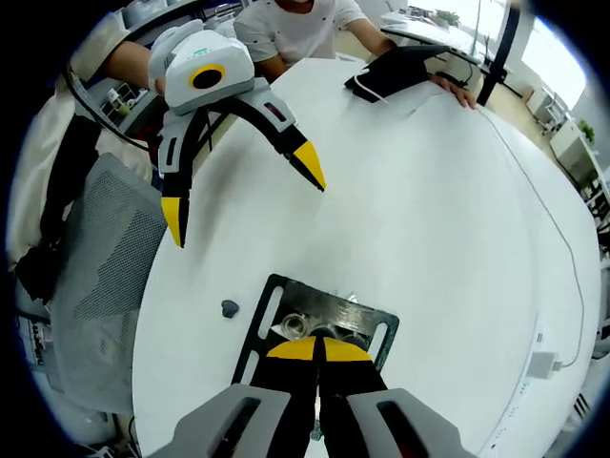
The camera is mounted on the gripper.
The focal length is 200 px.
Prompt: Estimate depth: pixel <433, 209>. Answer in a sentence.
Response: Its depth is about 21.2 cm.

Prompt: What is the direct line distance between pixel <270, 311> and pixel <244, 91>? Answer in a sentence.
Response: It's about 21.5 cm.

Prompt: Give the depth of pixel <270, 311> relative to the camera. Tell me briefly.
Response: Roughly 19.3 cm.

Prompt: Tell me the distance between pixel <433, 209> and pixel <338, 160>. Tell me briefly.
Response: Best guess: 13.3 cm.

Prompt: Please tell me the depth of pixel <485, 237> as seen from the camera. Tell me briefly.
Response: Depth: 19.5 cm.

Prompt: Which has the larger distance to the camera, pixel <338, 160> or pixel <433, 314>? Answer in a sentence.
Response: Pixel <338, 160> sits farther back.

